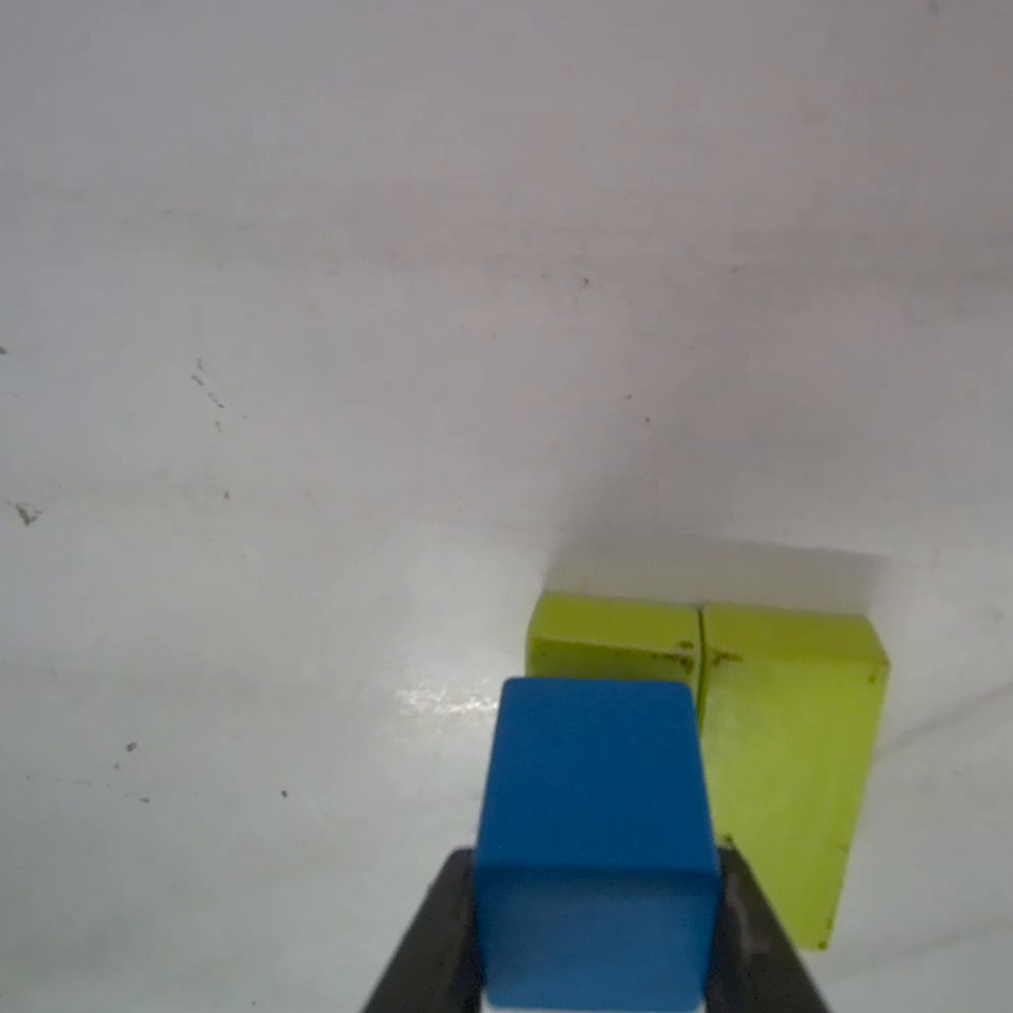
**A graduated filter darkens the photo progressively toward its top edge. Which of the small blue wooden cube @ (596,837) or the lime-green cube @ (596,637) gets darkened more?**
the lime-green cube

**With a gradient filter shading the lower part of the frame, which of the lime-green cube @ (596,637) or the small blue wooden cube @ (596,837) receives heavier shading?**
the small blue wooden cube

